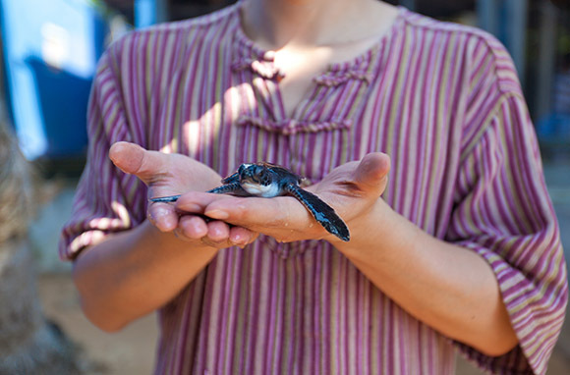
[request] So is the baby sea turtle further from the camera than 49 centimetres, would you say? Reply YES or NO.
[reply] YES.
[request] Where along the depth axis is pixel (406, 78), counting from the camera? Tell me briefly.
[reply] Pixel (406, 78) lies at roughly 67.9 centimetres from the camera.
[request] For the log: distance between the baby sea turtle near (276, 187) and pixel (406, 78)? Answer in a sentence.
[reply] From the baby sea turtle near (276, 187) to pixel (406, 78) it is 15.9 centimetres.
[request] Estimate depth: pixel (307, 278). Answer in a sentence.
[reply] The distance from the camera to pixel (307, 278) comes out to 64.6 centimetres.
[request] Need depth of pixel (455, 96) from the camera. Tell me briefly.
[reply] The photo places pixel (455, 96) at a depth of 67.0 centimetres.
